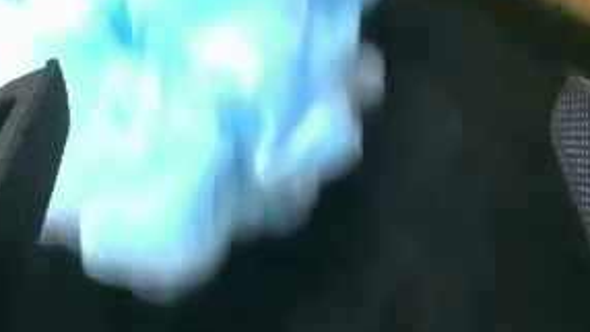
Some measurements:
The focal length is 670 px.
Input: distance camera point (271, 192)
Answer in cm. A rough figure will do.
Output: Around 24 cm
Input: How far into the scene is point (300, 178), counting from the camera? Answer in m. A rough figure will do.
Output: Around 0.23 m
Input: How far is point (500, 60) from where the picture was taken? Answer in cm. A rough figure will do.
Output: Around 30 cm
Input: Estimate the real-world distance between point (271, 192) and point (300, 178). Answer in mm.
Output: Around 12 mm
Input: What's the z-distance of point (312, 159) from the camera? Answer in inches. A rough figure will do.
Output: Around 9 in
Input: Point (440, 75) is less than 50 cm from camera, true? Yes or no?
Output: Yes
